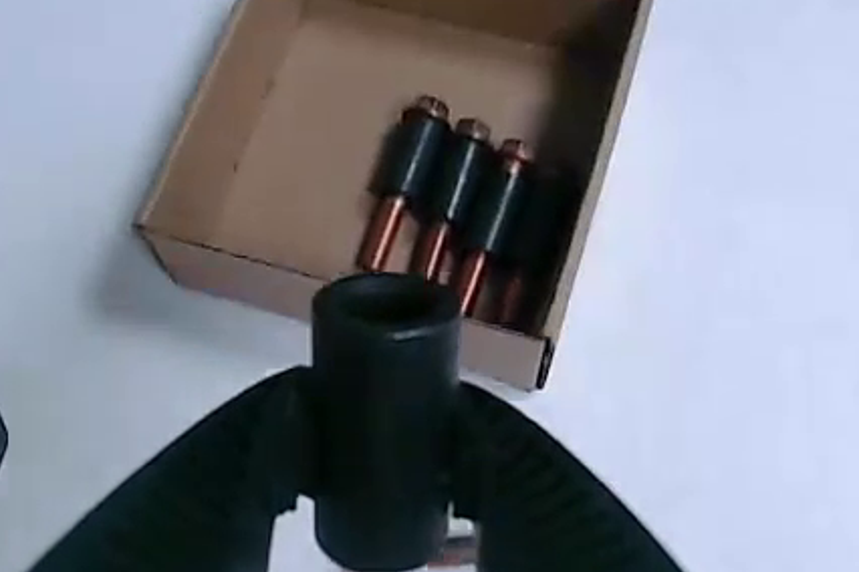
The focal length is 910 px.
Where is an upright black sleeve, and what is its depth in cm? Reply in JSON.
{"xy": [384, 413], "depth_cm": 12.3}
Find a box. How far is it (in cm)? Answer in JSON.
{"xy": [234, 141], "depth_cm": 36.6}
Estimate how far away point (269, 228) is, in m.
0.36
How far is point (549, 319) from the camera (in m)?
0.29
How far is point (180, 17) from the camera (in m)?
0.40
